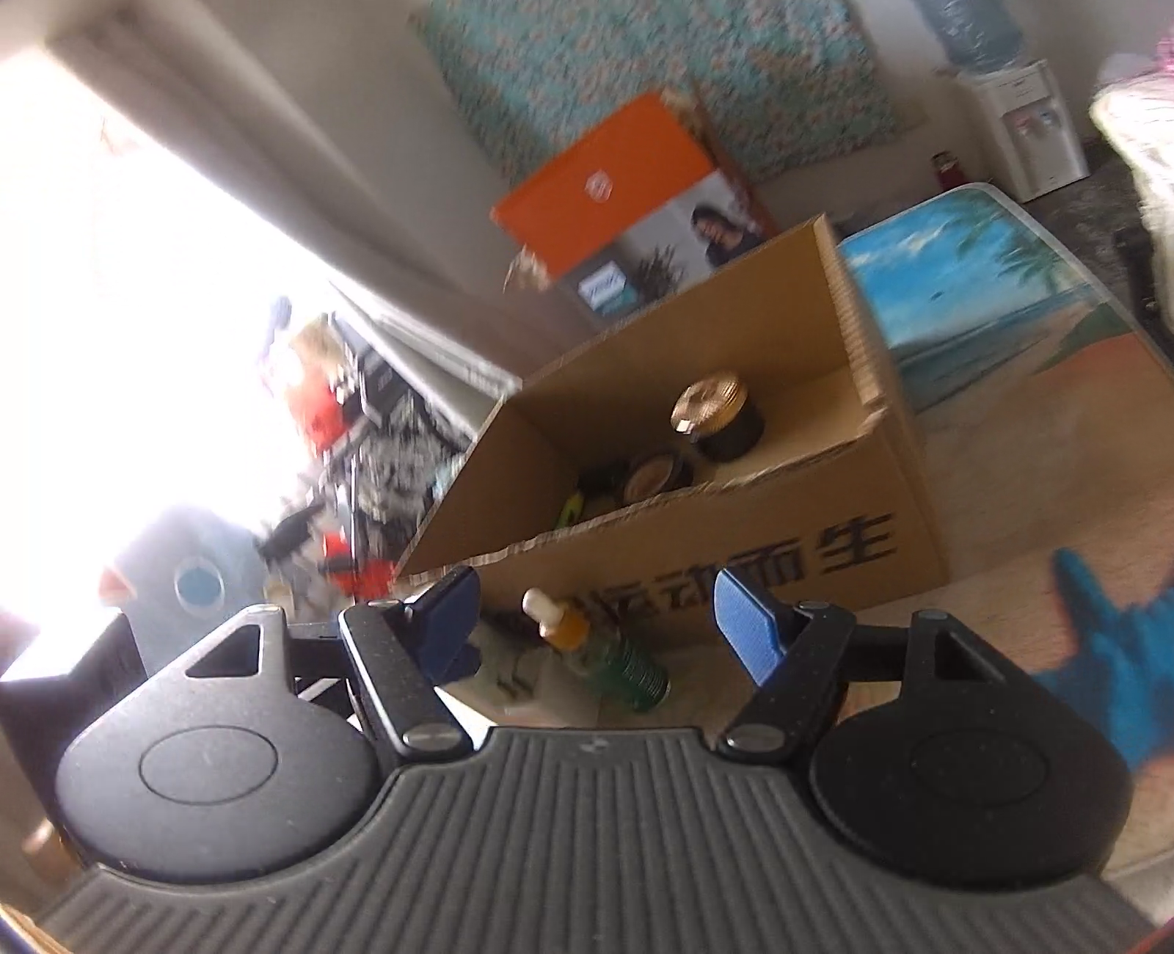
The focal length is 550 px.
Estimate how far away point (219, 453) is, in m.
2.018
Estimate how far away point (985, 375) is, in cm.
27.8
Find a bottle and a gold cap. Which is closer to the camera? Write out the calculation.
Bottle: pixel (596, 654), depth: about 26.1 cm
Gold cap: pixel (711, 402), depth: about 39.0 cm
Comparison: 26.1 < 39.0
Answer: bottle
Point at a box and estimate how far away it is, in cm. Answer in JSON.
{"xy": [825, 511], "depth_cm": 19.6}
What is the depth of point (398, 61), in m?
1.518
